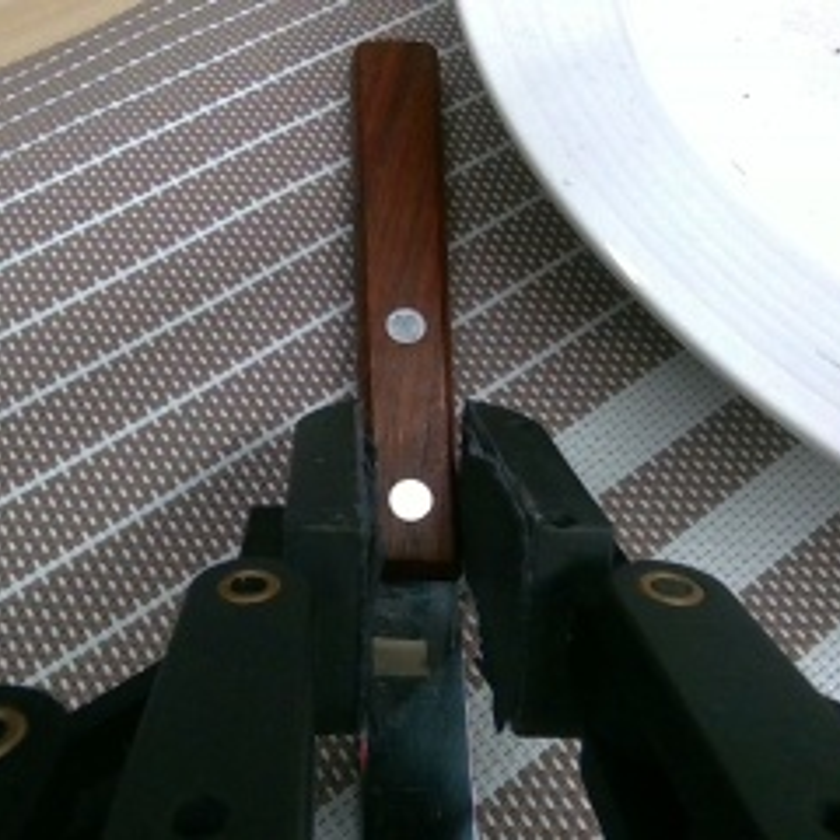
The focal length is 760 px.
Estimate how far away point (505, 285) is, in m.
0.13
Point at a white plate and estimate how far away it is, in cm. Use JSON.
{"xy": [813, 159], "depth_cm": 13.3}
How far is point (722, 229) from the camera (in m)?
0.10
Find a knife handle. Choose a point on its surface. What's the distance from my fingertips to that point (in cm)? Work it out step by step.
Where the fingertips would meet: at (411, 470), depth ≈ 11.4 cm
Knife handle: at (393, 64), depth ≈ 12.4 cm
Ahead = object depth - fingertip depth = 12.4 - 11.4 = 1.0 cm
Right of the fingertips ≈ -0.2 cm
Down from the fingertips ≈ -6.6 cm
Straight-line distance = √(ahead² + right² + down²) = √(1.0² + (-0.2)² + (-6.6)²) = 6.7 cm
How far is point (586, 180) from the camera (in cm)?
9.3
